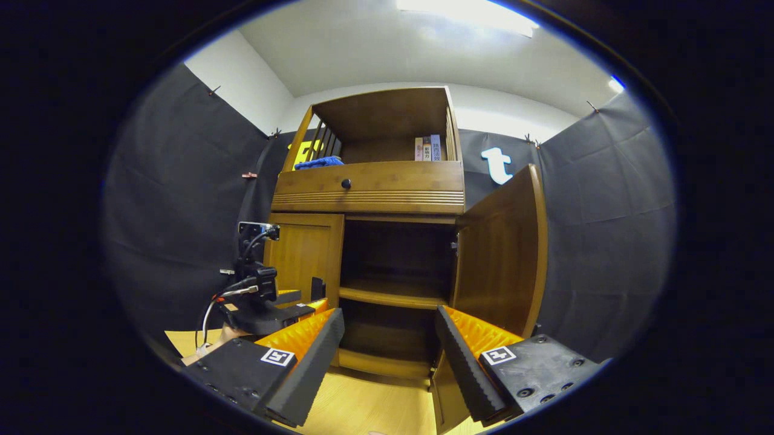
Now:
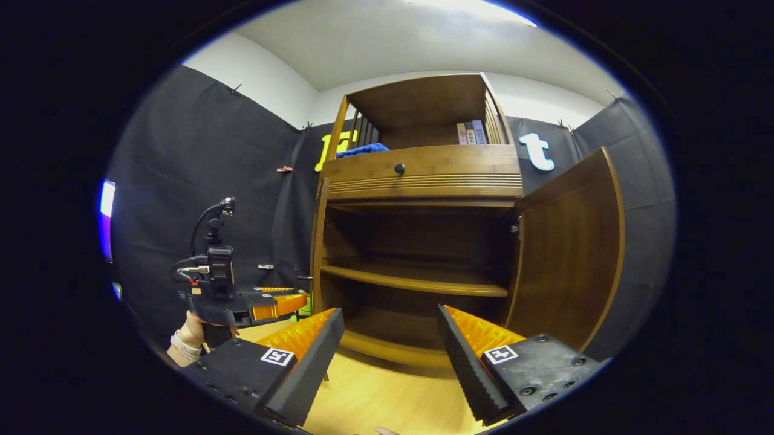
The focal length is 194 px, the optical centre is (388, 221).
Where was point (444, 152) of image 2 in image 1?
[391, 168]
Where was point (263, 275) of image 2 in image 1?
[225, 280]
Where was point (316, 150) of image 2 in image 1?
[281, 157]
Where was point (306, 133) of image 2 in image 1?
[274, 140]
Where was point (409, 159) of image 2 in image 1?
[357, 175]
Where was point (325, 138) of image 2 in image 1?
[290, 146]
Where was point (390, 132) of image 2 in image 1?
[354, 143]
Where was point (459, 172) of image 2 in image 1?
[403, 188]
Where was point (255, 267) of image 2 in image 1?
[217, 272]
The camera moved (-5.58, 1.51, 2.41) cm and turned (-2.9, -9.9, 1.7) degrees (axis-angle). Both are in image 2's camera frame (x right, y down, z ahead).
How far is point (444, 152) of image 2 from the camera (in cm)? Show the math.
Match in image 1: (391, 168)
Lens distortion: too large to triangulate
Depth ≈ 43.9 cm
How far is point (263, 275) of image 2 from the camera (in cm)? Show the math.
Match in image 1: (225, 280)
Lens distortion: too large to triangulate
Depth ≈ 95.0 cm
